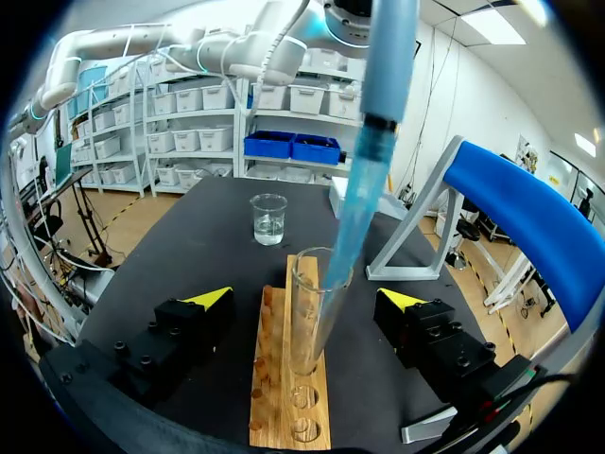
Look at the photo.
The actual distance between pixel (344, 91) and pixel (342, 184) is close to 1.24 meters.
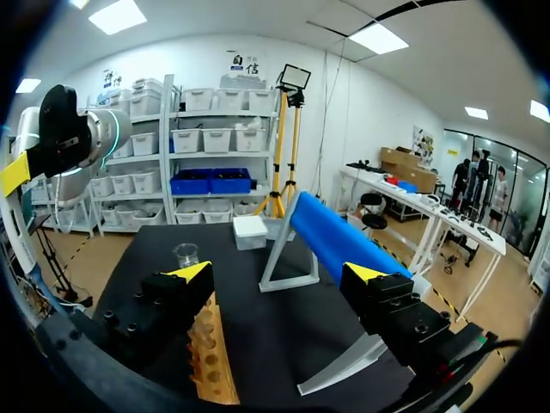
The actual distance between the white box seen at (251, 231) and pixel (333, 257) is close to 0.40 meters.
